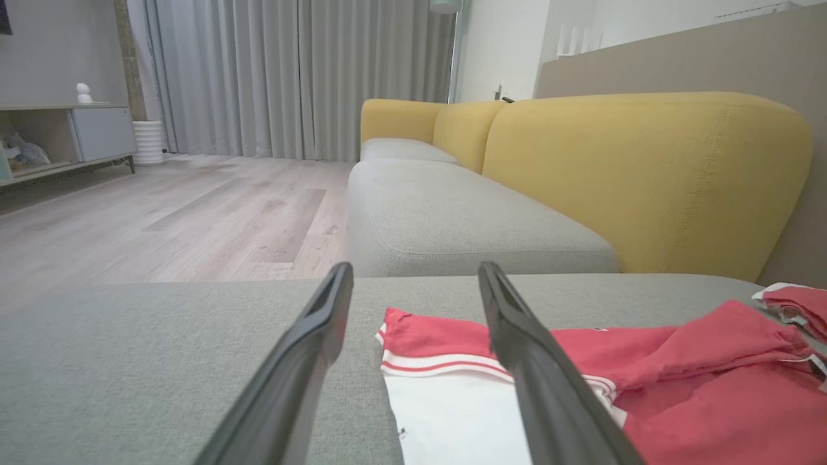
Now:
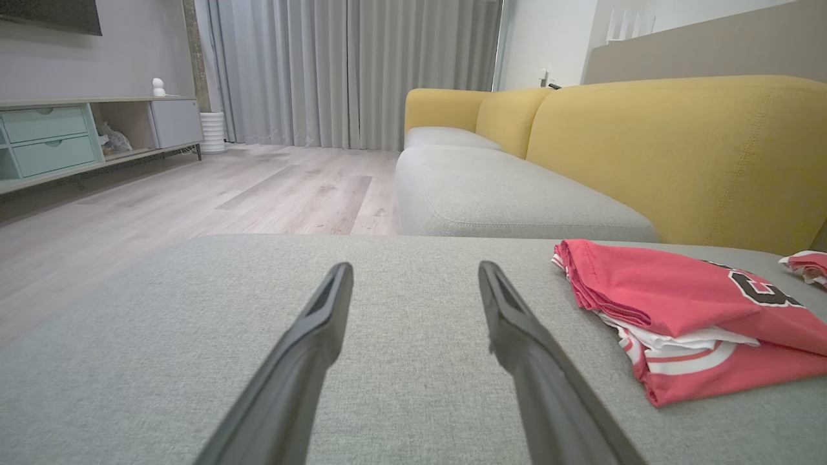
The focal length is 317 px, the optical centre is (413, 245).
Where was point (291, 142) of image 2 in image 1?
[239, 152]
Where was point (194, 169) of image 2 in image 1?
[125, 184]
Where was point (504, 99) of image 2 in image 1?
[459, 112]
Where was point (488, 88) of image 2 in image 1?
[444, 99]
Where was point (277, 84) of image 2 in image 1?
[223, 91]
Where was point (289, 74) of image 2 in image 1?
[236, 81]
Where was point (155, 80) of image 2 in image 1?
[79, 85]
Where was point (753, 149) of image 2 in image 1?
[710, 169]
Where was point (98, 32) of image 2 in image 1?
[8, 31]
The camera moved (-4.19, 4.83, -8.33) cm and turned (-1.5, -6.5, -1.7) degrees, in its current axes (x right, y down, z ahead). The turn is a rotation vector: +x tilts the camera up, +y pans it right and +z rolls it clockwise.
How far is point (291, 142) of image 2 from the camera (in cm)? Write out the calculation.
In image 1: (239, 152)
Lens distortion: small
With the camera's turn undone = (239, 152) rotated by (1.5, 6.5, 1.7) degrees = (285, 144)
Parallax in x = 285 - 291 = -6 px, too small to triangulate
Depth ≈ 354.8 cm
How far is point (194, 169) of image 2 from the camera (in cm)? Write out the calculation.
In image 1: (125, 184)
Lens distortion: too large to triangulate
Depth ≈ 227.7 cm
